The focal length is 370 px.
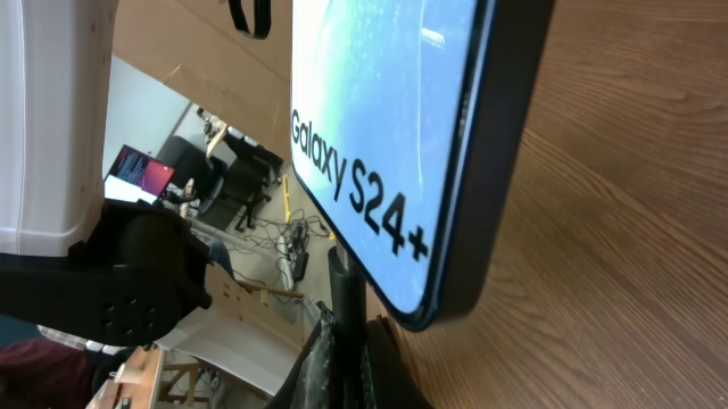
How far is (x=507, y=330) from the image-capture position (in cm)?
44.3

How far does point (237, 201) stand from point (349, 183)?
3.316m

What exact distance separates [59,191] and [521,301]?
1.494 ft

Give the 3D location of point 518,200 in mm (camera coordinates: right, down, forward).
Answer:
(222, -3, 517)

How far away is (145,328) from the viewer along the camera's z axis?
9.49 inches

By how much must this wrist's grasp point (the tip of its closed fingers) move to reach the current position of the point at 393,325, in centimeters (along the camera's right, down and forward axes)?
(5.2, 16.0, 48.9)

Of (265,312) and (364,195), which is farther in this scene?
(265,312)

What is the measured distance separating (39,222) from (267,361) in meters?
0.193

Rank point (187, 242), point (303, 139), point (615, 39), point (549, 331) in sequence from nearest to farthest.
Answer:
point (303, 139), point (187, 242), point (549, 331), point (615, 39)

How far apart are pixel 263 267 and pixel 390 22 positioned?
8.891 ft

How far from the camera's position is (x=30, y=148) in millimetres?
189

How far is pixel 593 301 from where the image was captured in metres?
0.388

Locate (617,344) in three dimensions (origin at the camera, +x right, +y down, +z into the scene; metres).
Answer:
(0.249, 0.138, 0.355)

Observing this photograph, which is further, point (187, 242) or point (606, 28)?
point (606, 28)

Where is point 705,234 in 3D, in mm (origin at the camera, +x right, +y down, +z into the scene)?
(323, 30, 342)

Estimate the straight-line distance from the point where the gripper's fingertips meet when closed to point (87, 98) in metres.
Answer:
0.193

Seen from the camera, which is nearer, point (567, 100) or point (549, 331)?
point (549, 331)

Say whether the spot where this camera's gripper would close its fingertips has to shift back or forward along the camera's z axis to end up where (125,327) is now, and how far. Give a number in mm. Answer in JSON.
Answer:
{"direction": "forward", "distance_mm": 144}

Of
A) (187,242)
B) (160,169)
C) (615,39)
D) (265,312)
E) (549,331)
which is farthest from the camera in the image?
(160,169)

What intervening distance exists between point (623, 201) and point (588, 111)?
0.492 feet

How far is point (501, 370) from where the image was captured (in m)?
0.427

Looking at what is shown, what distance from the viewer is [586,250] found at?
1.366 ft

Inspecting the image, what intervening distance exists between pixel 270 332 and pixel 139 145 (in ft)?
10.207

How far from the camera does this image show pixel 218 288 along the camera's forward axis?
0.297 metres

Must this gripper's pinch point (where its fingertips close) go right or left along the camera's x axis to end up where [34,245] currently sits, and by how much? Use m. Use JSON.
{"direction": "left", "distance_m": 0.187}

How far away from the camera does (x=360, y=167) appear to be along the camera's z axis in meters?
0.062

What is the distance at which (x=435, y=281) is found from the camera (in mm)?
45
